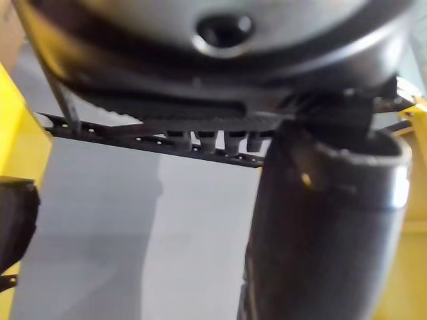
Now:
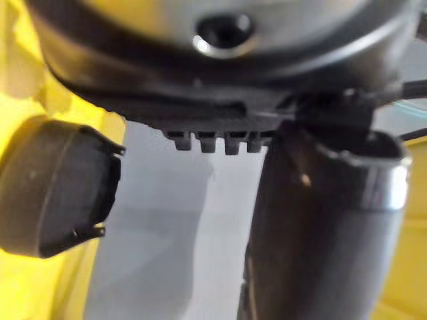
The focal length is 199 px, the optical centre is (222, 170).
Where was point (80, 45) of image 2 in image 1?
moved
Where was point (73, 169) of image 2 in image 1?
out of view
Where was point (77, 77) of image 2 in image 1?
on the gripper
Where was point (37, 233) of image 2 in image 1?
out of view
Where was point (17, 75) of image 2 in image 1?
out of view
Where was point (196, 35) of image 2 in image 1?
moved
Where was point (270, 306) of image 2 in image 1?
on the gripper
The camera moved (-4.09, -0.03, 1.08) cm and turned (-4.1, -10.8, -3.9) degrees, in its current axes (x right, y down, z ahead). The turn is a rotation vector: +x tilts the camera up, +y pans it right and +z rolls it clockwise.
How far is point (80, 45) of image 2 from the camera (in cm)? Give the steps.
Same point in image 1: it moved, so can't triangulate
Depth by eye ≈ 4.8 cm
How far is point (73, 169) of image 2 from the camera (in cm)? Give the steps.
Same point in image 1: out of view, so can't triangulate
Depth by eye ≈ 23.2 cm
